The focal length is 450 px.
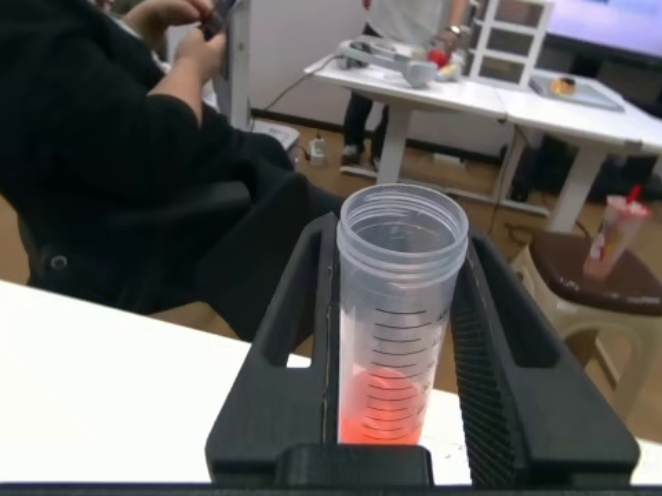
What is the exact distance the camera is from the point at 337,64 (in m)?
1.382

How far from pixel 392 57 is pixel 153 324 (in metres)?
1.281

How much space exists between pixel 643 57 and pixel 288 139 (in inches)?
73.90

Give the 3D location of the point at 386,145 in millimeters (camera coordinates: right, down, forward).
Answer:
(181, -327, 1426)

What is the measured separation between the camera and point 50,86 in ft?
1.708

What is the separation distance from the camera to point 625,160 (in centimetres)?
265.9

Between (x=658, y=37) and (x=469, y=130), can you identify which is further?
(x=469, y=130)

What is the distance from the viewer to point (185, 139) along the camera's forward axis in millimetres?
637

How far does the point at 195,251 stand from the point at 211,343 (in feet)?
1.340

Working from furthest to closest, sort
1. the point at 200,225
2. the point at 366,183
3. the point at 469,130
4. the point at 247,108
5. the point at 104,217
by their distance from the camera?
1. the point at 469,130
2. the point at 366,183
3. the point at 247,108
4. the point at 200,225
5. the point at 104,217

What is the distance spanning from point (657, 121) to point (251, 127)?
1608 mm

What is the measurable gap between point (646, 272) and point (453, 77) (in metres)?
0.845

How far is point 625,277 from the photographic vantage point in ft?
3.284

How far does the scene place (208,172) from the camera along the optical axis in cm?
75.2

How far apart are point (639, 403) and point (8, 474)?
156.1cm

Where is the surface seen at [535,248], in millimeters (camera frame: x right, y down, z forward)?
(519, 2, 1100)

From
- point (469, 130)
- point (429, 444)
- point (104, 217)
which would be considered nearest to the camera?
point (429, 444)

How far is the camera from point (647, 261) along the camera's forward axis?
6.758 ft

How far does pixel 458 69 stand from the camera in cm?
148.9

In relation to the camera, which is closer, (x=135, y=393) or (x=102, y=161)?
(x=135, y=393)

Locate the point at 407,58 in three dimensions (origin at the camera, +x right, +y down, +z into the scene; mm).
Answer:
(246, -604, 1417)

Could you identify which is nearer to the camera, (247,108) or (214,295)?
(214,295)

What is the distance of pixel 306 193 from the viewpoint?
0.767 meters
